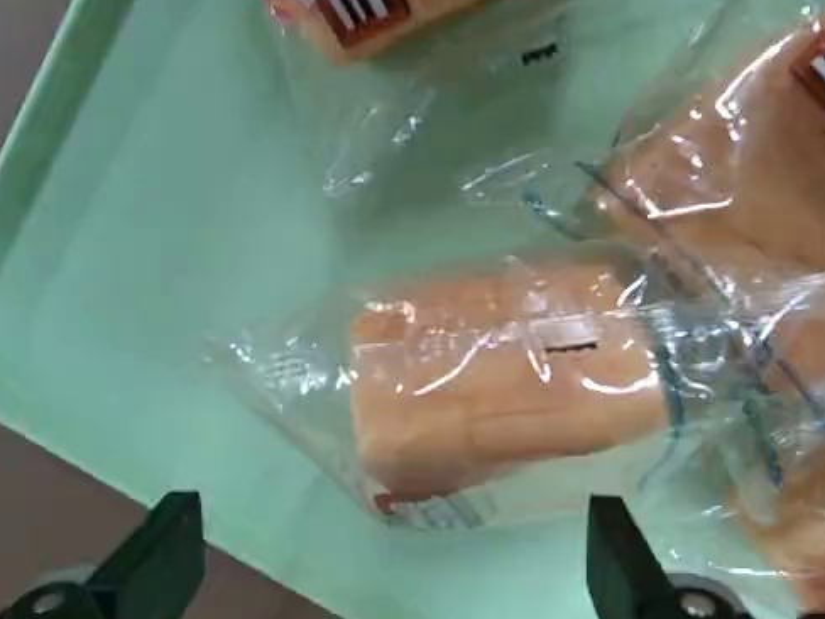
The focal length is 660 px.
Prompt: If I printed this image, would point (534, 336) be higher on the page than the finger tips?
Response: Yes.

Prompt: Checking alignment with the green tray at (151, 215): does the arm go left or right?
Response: I'd say left.

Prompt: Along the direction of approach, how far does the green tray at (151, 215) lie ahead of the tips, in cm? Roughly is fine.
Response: 6 cm from the fingertips.

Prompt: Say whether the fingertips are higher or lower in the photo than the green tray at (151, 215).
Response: The fingertips are lower in the photo.

